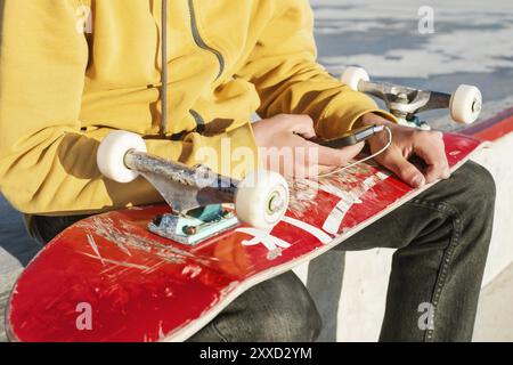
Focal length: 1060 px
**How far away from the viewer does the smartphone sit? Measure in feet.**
4.6 feet.

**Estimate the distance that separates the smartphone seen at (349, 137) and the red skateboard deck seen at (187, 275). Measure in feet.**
1.1 feet.

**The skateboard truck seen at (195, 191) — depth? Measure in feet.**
4.0 feet.

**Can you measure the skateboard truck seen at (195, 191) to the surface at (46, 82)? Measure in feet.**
0.7 feet.

